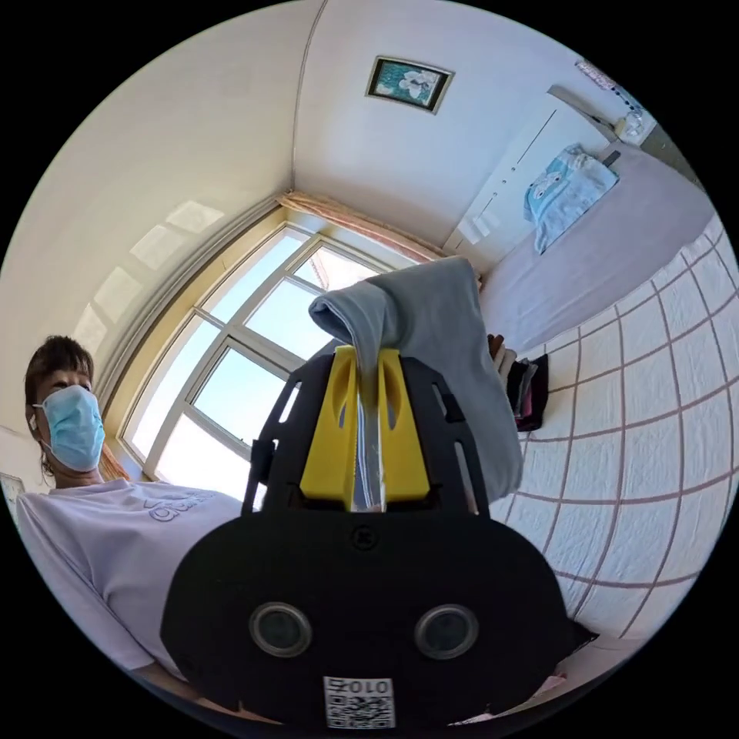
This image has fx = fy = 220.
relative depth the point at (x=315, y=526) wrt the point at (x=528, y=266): -1.4 metres
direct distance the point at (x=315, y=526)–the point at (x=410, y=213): 3.1 metres
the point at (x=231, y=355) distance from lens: 2.0 metres
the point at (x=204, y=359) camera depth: 1.9 metres
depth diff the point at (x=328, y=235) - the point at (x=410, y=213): 0.5 metres
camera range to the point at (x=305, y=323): 2.3 metres
